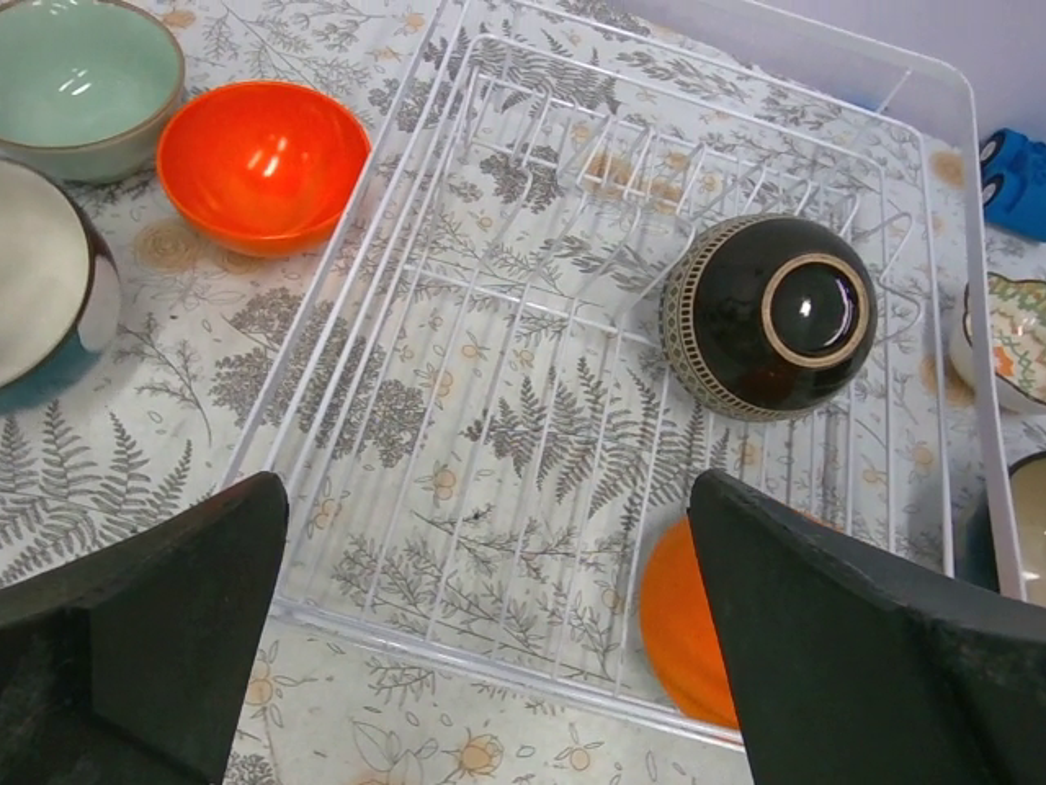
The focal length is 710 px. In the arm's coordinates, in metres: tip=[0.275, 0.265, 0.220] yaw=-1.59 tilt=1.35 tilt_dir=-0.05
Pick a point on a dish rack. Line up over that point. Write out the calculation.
Dish rack: at (481, 432)
Going straight down, the gripper lands at: (427, 639)
Error right in the image: about 0.025 m
Error up in the image: about 0.110 m
Image right, in the arm's axes = (cos(yaw), sin(yaw)) = (cos(-1.59), sin(-1.59)) = (-0.019, -1.000)
Image up, in the arm's axes = (-sin(yaw), cos(yaw)) = (1.000, -0.019)
Move = error right * image right + error up * image up = 0.025 * (-0.019, -1.000) + 0.110 * (1.000, -0.019) = (0.110, -0.027) m
Target = tip + move = (0.275, 0.265) + (0.110, -0.027) = (0.385, 0.238) m
Length of the move = sqrt(0.110^2 + (-0.027)^2) = 0.113 m
Lined up before the move (within 0.02 m)? 0.113 >= 0.02, so no
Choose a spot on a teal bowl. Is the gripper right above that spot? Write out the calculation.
Teal bowl: at (62, 69)
Going straight down, the gripper lands at: (427, 639)
Error right in the image: about -0.234 m
Error up in the image: about 0.314 m
Image right, in the arm's axes = (cos(yaw), sin(yaw)) = (cos(-1.59), sin(-1.59)) = (-0.019, -1.000)
Image up, in the arm's axes = (-sin(yaw), cos(yaw)) = (1.000, -0.019)
Move = error right * image right + error up * image up = -0.234 * (-0.019, -1.000) + 0.314 * (1.000, -0.019) = (0.318, 0.228) m
Target = tip + move = (0.275, 0.265) + (0.318, 0.228) = (0.593, 0.493) m
Length of the move = sqrt(0.318^2 + 0.228^2) = 0.391 m
Lined up (within 0.02 m)? 0.391 >= 0.02, so no
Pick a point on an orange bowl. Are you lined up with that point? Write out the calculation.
Orange bowl: at (265, 146)
Going straight down, the gripper lands at: (427, 639)
Error right in the image: about -0.108 m
Error up in the image: about 0.263 m
Image right, in the arm's axes = (cos(yaw), sin(yaw)) = (cos(-1.59), sin(-1.59)) = (-0.019, -1.000)
Image up, in the arm's axes = (-sin(yaw), cos(yaw)) = (1.000, -0.019)
Move = error right * image right + error up * image up = -0.108 * (-0.019, -1.000) + 0.263 * (1.000, -0.019) = (0.265, 0.103) m
Target = tip + move = (0.275, 0.265) + (0.265, 0.103) = (0.540, 0.368) m
Length of the move = sqrt(0.265^2 + 0.103^2) = 0.284 m
Lined up (within 0.02 m)? 0.284 >= 0.02, so no
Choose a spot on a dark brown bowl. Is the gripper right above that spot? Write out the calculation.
Dark brown bowl: at (770, 311)
Going straight down, the gripper lands at: (427, 639)
Error right in the image: about 0.146 m
Error up in the image: about 0.135 m
Image right, in the arm's axes = (cos(yaw), sin(yaw)) = (cos(-1.59), sin(-1.59)) = (-0.019, -1.000)
Image up, in the arm's axes = (-sin(yaw), cos(yaw)) = (1.000, -0.019)
Move = error right * image right + error up * image up = 0.146 * (-0.019, -1.000) + 0.135 * (1.000, -0.019) = (0.132, -0.149) m
Target = tip + move = (0.275, 0.265) + (0.132, -0.149) = (0.407, 0.116) m
Length of the move = sqrt(0.132^2 + (-0.149)^2) = 0.199 m
Lined up (within 0.02 m)? 0.199 >= 0.02, so no
